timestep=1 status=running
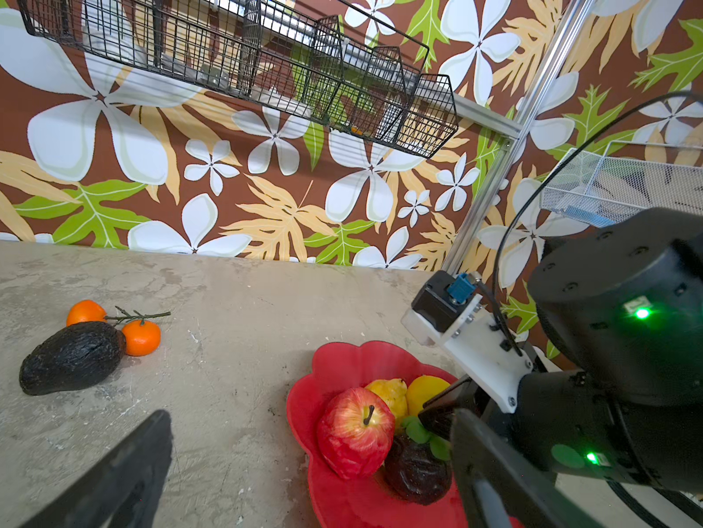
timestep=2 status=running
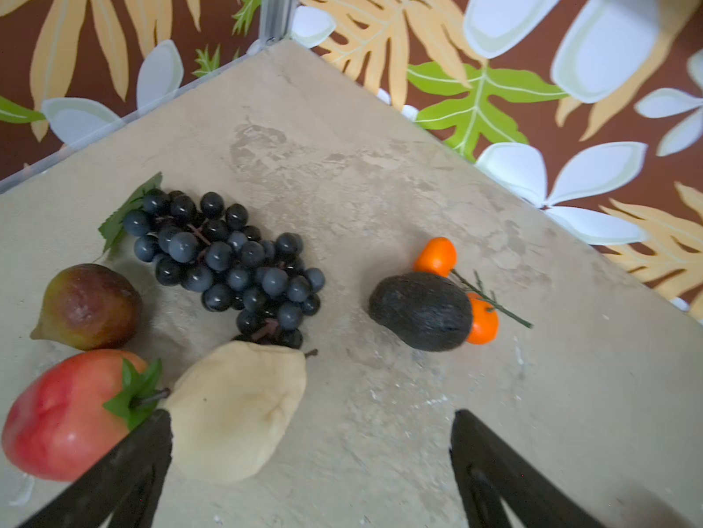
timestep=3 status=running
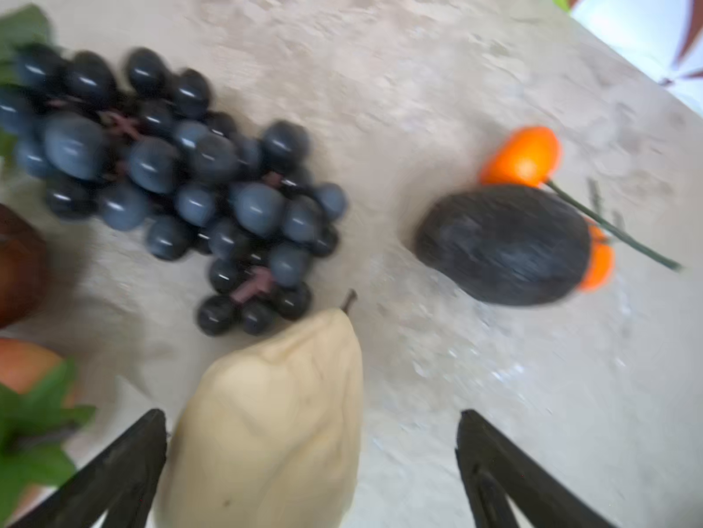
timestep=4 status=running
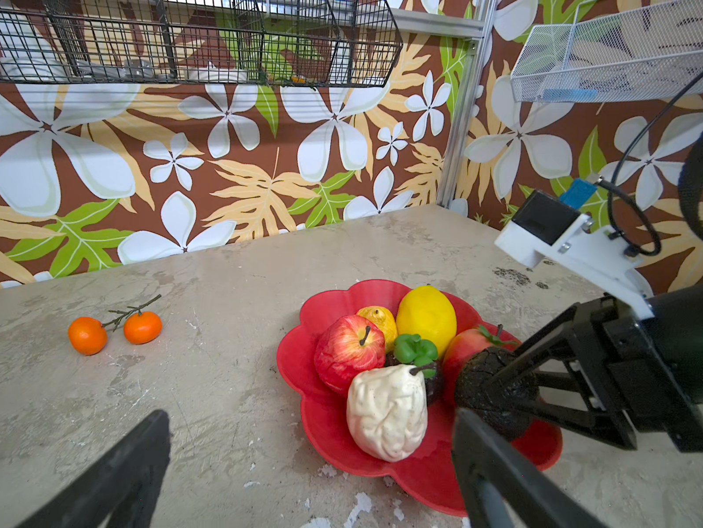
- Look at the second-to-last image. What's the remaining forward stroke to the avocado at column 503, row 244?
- About 5.9 centimetres, forward only.
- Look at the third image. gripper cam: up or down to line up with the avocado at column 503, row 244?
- It's up.
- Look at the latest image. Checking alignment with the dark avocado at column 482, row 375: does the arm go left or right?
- I'd say right.
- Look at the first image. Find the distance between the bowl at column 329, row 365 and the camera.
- I'd say 35.6 centimetres.
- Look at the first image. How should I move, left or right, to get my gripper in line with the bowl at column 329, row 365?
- Right, as far as I can tell.
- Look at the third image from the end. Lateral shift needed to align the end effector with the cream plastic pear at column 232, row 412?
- About 3.8 centimetres left, I think.
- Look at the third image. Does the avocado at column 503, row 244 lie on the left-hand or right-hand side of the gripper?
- My answer: right.
